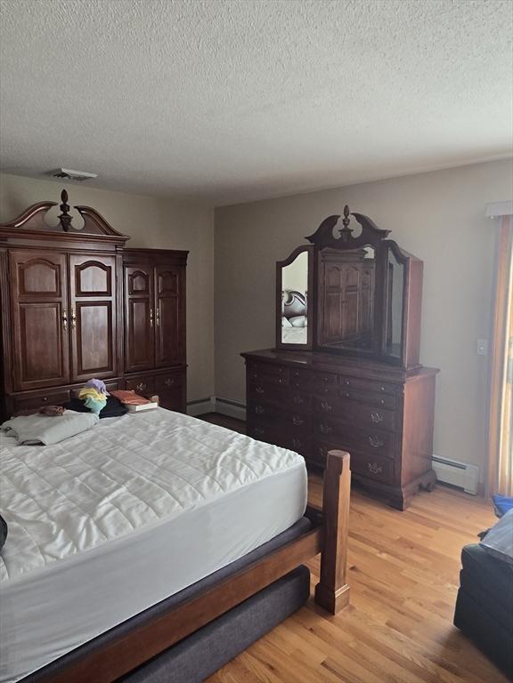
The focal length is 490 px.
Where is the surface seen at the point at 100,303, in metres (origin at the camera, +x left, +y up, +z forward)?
(1.28, 0.31, 4.02)

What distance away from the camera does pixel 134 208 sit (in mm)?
4824

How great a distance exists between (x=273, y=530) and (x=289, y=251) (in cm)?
308

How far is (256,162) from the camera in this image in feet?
11.4

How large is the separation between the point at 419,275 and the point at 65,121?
253 cm

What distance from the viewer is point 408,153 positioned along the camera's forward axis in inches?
127

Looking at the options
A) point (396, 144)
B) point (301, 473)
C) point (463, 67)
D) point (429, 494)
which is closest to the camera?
point (463, 67)

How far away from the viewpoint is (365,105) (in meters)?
2.35

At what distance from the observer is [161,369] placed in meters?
4.52

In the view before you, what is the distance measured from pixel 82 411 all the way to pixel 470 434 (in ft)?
8.87

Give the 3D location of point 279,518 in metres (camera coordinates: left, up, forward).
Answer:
(-0.10, -0.79, 2.19)

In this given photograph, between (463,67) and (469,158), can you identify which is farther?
(469,158)

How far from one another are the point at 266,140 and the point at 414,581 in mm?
2607

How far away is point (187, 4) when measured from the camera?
150 centimetres

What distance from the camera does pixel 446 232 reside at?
11.8 feet

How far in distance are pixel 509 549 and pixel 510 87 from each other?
76.7 inches

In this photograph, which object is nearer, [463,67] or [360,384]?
[463,67]

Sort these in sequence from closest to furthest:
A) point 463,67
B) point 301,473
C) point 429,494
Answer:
point 463,67
point 301,473
point 429,494

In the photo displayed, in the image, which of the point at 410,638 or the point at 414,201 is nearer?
the point at 410,638

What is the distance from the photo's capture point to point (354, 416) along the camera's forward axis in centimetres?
358

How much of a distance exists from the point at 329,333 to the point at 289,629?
241 cm

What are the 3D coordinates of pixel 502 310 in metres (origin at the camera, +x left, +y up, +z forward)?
(-1.67, 0.21, 3.32)

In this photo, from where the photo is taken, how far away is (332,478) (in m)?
2.26
